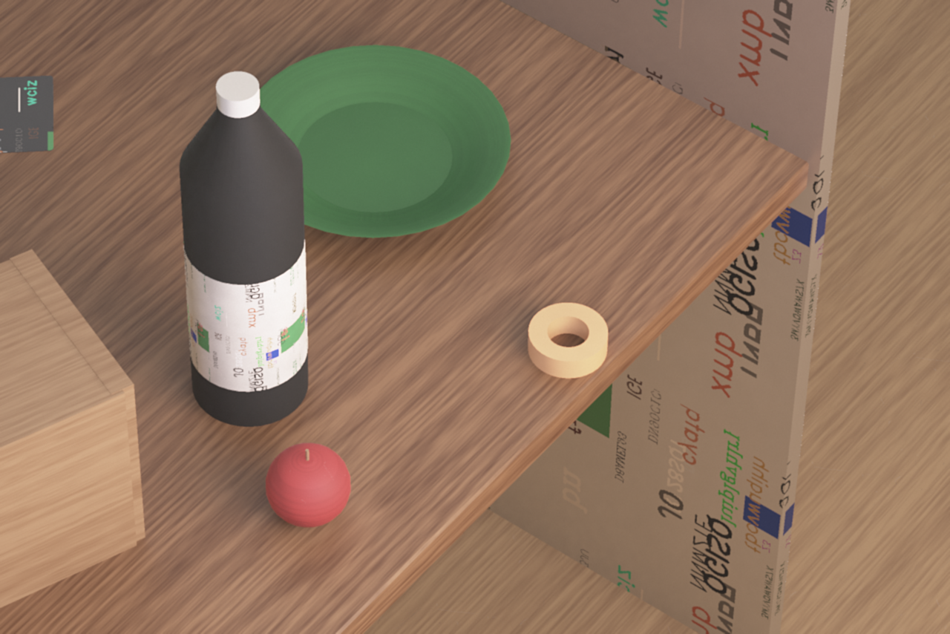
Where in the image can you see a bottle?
[245, 261]

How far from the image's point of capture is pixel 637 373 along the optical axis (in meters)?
3.502

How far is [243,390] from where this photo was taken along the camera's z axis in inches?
116.34

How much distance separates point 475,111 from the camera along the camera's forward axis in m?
3.194

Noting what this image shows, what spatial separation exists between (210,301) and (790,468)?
29.26 inches

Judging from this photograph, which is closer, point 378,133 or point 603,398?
point 378,133

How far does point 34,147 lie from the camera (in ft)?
10.437

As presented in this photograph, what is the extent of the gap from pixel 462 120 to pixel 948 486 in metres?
0.836

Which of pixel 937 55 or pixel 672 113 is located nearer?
pixel 672 113

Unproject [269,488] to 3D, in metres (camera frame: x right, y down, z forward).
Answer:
(-0.149, 0.124, 2.895)

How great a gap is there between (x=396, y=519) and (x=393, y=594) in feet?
0.193

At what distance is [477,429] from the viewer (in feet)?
9.797

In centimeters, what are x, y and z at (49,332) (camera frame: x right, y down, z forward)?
(-30.1, 1.1, 282.0)

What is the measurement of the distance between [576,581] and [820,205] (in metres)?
0.639

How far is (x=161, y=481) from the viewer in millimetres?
2947

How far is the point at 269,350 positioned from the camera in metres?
2.928

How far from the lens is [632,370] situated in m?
3.504

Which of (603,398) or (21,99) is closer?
(21,99)
